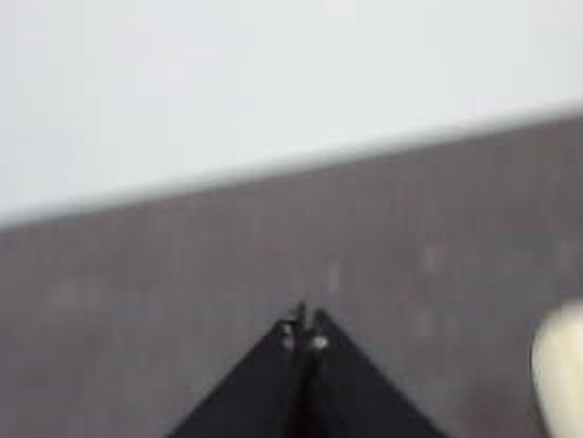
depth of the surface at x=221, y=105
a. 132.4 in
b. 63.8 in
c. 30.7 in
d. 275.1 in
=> c
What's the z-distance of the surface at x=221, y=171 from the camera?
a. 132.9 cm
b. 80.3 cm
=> b
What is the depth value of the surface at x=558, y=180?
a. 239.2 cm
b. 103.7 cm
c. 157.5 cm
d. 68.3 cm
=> d
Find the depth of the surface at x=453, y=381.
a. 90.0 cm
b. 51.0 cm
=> b
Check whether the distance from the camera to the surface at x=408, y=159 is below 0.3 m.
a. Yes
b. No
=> b
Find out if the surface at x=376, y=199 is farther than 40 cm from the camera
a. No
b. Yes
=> b
